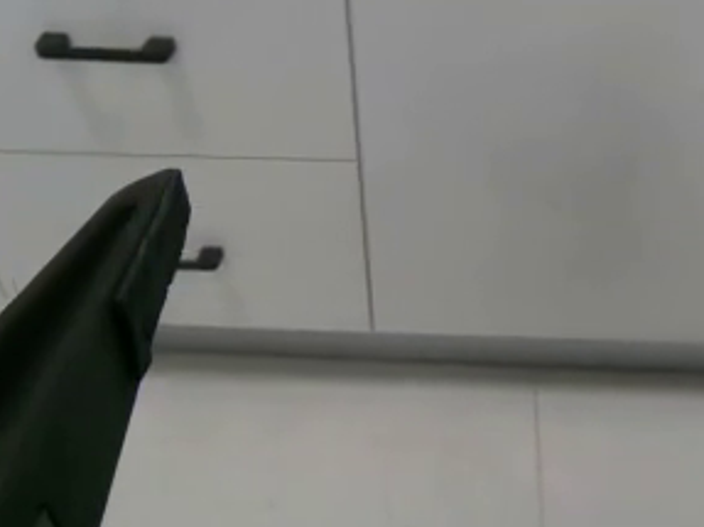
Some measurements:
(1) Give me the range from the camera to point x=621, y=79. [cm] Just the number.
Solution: 59.2
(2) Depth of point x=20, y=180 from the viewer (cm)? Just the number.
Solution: 74.9
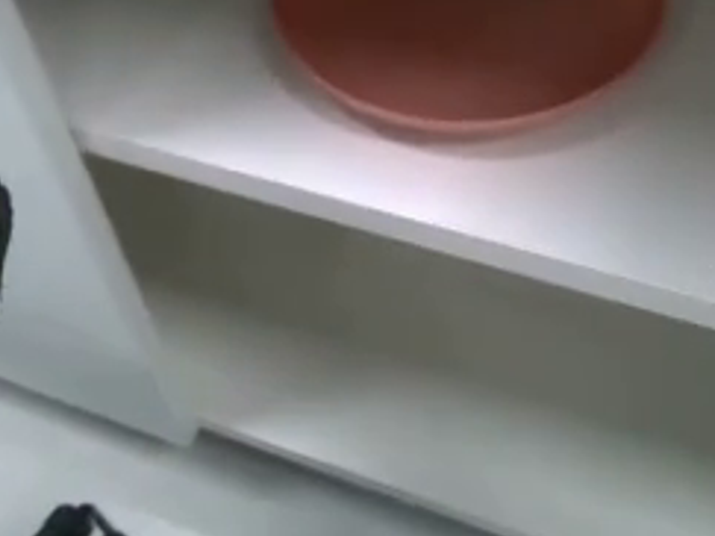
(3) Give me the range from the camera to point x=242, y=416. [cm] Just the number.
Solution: 62.2
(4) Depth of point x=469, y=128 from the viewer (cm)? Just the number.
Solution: 35.5
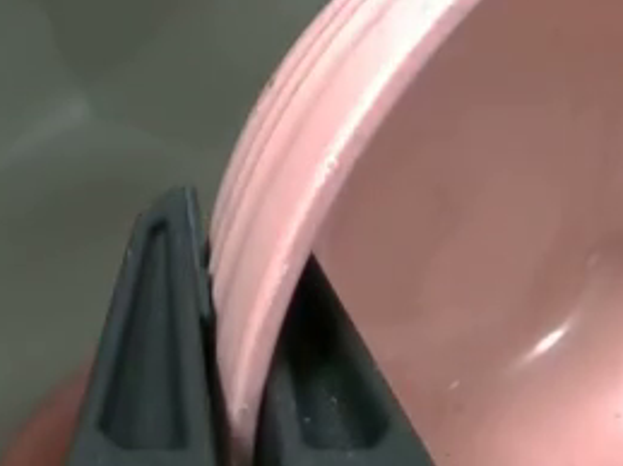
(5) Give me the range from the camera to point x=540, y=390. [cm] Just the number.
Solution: 18.0
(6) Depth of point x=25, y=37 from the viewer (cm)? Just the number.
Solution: 63.7
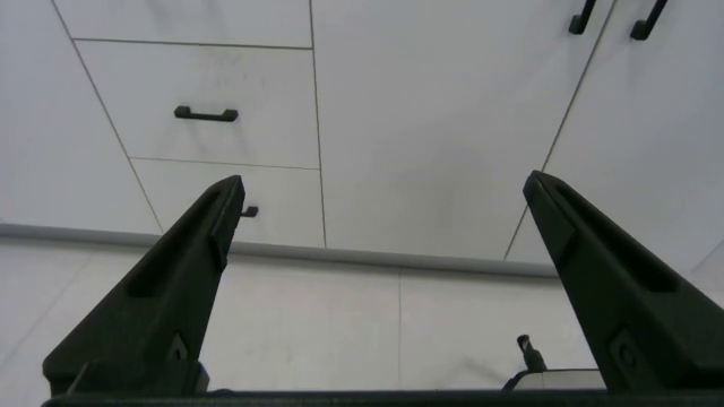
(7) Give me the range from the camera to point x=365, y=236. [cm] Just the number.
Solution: 78.6
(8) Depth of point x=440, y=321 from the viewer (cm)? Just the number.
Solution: 81.2
